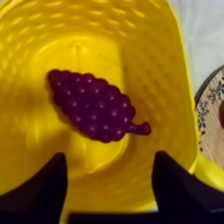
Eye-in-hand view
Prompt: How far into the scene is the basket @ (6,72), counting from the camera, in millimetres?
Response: Its depth is about 227 mm.

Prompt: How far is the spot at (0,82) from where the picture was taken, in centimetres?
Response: About 21.2 cm from the camera.

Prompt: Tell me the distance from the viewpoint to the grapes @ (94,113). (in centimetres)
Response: 25.0 cm or so.

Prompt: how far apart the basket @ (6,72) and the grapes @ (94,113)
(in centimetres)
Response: 10.8 cm or so.

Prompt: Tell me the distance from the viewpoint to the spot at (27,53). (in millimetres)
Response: Depth: 278 mm.

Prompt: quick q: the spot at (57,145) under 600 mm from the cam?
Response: Yes

